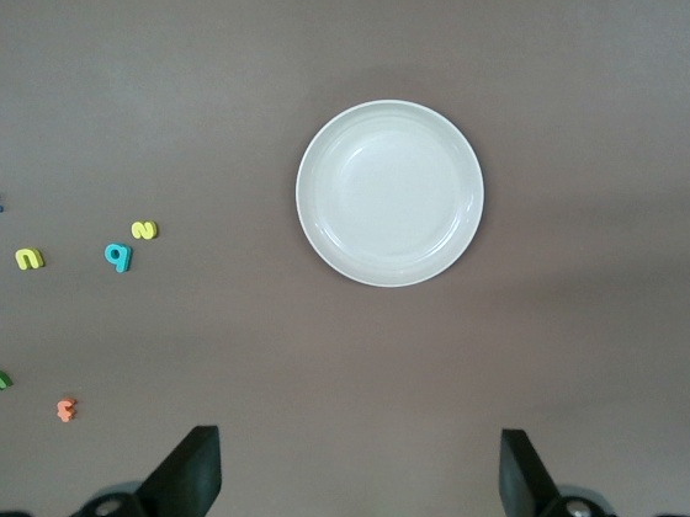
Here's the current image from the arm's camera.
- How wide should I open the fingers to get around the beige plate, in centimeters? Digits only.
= 20.1
